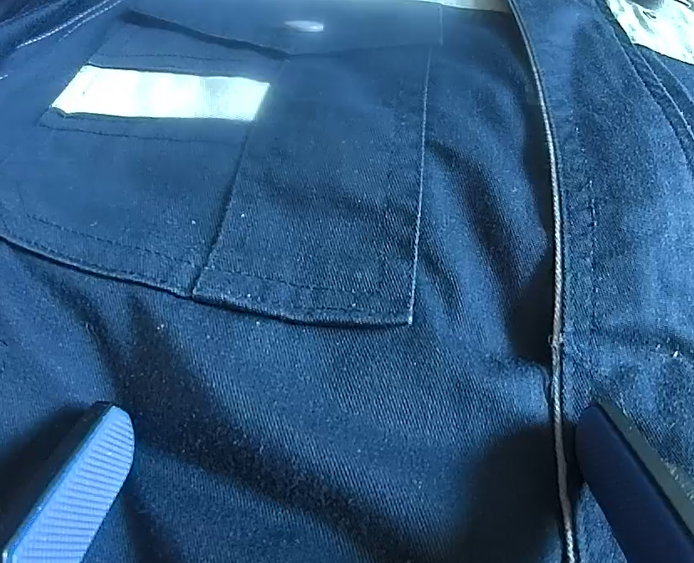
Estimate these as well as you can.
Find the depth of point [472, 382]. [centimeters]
10.3 centimeters

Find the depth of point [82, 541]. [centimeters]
7.5 centimeters

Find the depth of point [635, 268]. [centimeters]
11.7 centimeters

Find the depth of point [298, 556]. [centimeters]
8.5 centimeters

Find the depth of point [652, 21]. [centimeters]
21.8 centimeters

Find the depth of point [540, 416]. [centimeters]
10.0 centimeters

